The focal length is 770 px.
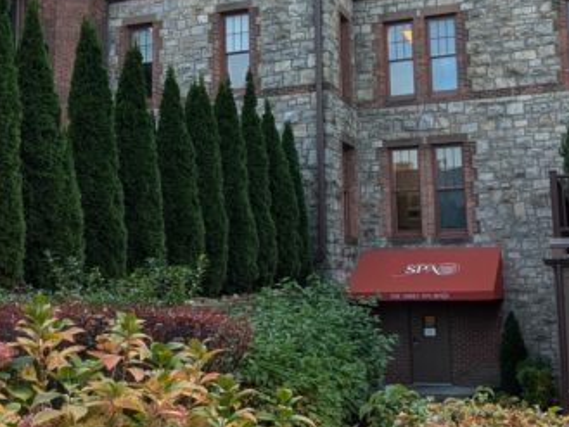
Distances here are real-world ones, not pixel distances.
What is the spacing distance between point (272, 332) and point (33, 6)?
6.11 meters

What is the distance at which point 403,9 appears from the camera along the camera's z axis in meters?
18.1

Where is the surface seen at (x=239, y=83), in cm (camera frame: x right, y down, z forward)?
(-107, -309, 1803)

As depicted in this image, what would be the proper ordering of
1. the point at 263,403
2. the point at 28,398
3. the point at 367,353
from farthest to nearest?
the point at 367,353
the point at 263,403
the point at 28,398

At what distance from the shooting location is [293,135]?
17.4 meters

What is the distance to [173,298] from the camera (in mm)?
10691

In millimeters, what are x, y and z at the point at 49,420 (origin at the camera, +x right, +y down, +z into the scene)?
(-1083, 942, 3637)

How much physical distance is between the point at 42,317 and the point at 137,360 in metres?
0.68

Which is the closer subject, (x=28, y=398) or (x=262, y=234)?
(x=28, y=398)

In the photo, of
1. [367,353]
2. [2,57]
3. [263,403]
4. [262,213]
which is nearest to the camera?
[263,403]

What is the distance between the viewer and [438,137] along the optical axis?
17787 millimetres

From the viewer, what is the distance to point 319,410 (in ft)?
29.1

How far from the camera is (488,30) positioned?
17411 mm

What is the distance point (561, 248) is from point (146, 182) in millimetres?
7346

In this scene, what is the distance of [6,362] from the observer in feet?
14.7

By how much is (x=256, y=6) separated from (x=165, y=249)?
6.66 metres

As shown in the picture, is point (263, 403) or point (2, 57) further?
point (2, 57)

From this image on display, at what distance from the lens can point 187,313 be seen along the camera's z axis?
7737 mm

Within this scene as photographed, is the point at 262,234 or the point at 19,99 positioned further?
the point at 262,234

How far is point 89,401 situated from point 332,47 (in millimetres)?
14670

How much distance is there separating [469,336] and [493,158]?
3952 mm

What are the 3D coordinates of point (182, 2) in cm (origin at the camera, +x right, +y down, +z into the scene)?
(-249, -515, 1842)

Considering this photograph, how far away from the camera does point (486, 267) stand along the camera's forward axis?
16.6 m
